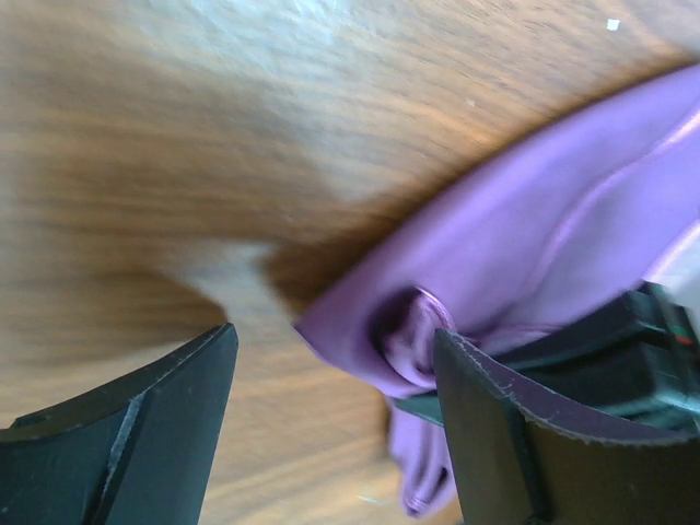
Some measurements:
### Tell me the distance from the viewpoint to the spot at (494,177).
The camera is separated from the spot at (494,177) by 17 centimeters.

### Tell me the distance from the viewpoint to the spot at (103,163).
The camera is separated from the spot at (103,163) by 10 centimeters.

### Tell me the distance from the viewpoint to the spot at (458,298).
The camera is separated from the spot at (458,298) by 20 centimeters.

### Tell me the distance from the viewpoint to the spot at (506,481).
The camera is separated from the spot at (506,481) by 8 centimeters.

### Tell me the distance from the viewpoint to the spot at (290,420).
The camera is separated from the spot at (290,420) by 21 centimeters.

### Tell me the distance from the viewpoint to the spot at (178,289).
The camera is separated from the spot at (178,289) by 14 centimeters.

